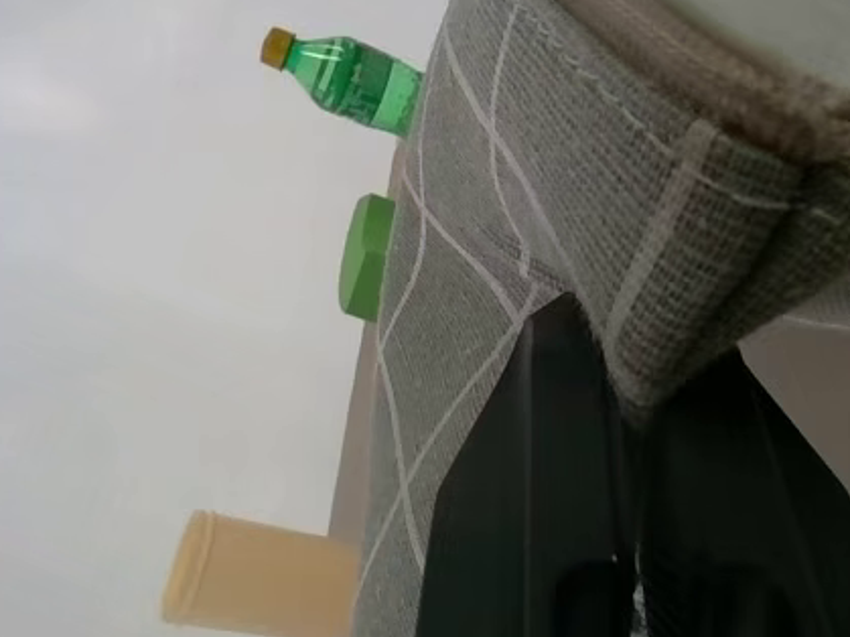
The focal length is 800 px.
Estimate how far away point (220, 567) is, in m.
0.416
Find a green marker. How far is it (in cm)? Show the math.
Pixel: (364, 86)
Opposite edges: (326, 110), (352, 42)
Size in the image = √((352 - 326)² + (110 - 42)²) = 73 px
Physical size ≈ 5.7 cm
Depth = focal length × physical size / size in the image = 800 × 5.7 / 73 = 62.5 cm
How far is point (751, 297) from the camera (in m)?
0.064
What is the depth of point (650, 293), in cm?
6.6
